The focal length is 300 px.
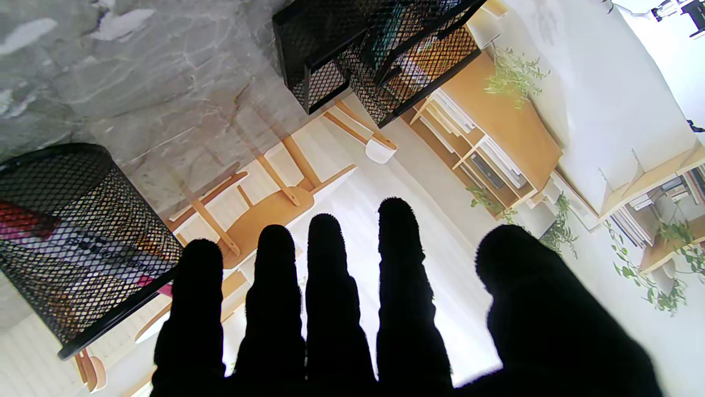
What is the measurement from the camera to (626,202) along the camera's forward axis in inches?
23.92

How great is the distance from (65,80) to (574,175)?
763 mm

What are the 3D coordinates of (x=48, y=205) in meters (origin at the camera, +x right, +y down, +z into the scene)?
(-0.165, 0.003, 0.165)

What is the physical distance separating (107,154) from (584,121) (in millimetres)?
813

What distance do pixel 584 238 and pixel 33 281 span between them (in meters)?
0.73

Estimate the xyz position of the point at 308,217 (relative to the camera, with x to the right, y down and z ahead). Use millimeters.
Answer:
(-57, 26, 474)

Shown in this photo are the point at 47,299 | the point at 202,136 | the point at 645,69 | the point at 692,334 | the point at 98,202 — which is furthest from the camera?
the point at 645,69

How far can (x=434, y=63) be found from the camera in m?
0.26

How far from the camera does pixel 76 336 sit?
0.505ft

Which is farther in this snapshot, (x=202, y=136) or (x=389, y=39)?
(x=202, y=136)

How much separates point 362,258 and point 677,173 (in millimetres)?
694

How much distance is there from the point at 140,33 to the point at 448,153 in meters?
0.49

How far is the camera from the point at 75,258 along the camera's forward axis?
0.17 metres

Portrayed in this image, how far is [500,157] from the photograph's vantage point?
552mm

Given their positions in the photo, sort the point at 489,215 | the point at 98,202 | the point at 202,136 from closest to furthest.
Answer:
the point at 98,202 → the point at 202,136 → the point at 489,215

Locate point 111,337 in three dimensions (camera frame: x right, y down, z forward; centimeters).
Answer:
(-33.3, 19.5, 42.3)

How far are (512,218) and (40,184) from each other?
1.910 ft

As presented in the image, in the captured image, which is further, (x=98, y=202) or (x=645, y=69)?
(x=645, y=69)

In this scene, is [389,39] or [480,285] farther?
[480,285]

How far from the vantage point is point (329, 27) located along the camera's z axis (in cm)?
19.9

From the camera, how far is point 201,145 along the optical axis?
0.30 meters

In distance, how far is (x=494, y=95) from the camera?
60.0cm

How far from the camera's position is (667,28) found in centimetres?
64.2
